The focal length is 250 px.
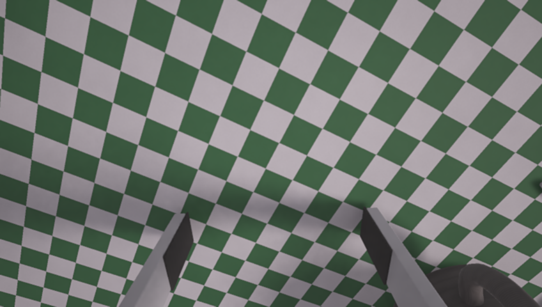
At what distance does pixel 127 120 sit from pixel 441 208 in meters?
0.164

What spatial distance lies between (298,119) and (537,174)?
0.124 m

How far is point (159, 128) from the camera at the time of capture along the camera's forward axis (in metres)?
0.113

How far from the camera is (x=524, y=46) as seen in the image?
0.100 meters

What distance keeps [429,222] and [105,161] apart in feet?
0.563

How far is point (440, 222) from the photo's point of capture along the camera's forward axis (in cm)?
13.4

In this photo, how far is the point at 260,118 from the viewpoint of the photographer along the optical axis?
11.2cm

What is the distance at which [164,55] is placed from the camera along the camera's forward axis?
0.101 metres

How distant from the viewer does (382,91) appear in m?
0.107

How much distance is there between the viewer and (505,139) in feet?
0.380

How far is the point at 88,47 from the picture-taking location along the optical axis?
10.0 cm

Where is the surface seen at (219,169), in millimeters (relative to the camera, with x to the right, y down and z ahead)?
(-25, 8, 122)

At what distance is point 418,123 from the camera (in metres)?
0.113

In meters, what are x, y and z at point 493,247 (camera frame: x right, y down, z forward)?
(0.128, 0.054, 0.141)

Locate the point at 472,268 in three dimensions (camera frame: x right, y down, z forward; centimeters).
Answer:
(9.3, 5.3, 11.3)

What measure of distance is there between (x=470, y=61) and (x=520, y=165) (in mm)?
63

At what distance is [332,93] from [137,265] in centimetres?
14.6
